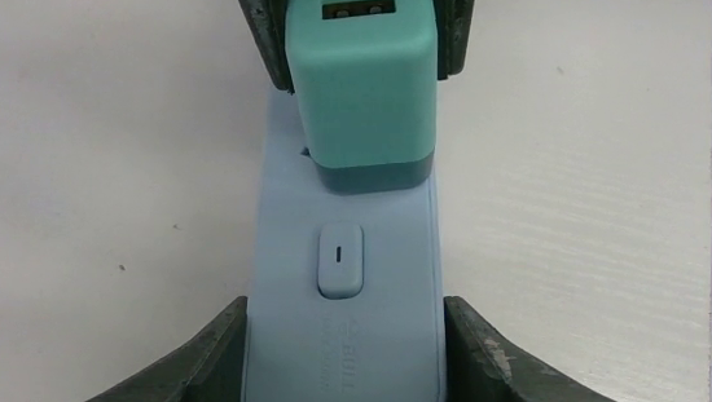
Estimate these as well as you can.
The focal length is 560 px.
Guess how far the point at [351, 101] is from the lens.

~101 millimeters

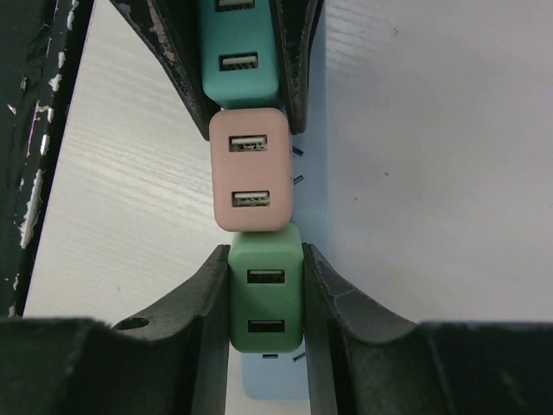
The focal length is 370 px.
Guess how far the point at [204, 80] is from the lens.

~118 millimeters

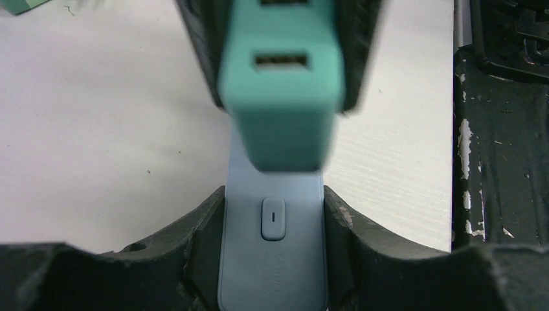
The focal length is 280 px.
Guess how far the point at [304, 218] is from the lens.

~119 millimeters

